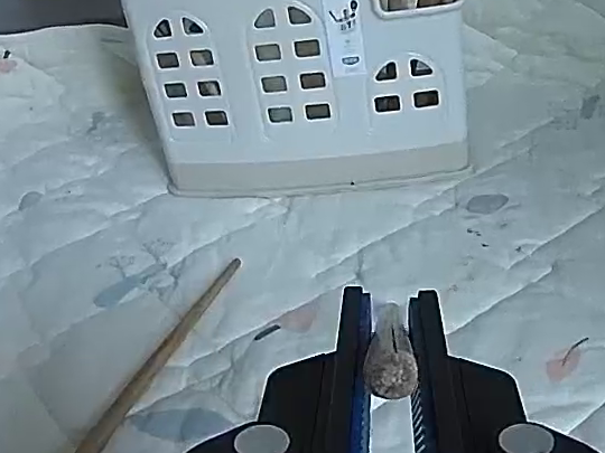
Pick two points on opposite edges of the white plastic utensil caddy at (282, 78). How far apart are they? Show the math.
Physical size ≈ 18.8 cm
Edge pixels: (146, 96), (462, 55)
Size in pixels = √((462 - 146)² + (96 - 55)²) = 319 px
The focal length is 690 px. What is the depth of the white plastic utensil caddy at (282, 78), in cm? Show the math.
Distance from the camera = focal length × physical size / size in pixels = 690 × 18.8 / 319 = 40.7 cm
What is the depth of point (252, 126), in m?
0.399
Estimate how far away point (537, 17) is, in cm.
49.6
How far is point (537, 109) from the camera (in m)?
0.473
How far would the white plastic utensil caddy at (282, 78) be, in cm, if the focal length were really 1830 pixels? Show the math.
Distance from the camera = focal length × physical size / size in pixels = 1830 × 18.8 / 319 = 107.8 cm
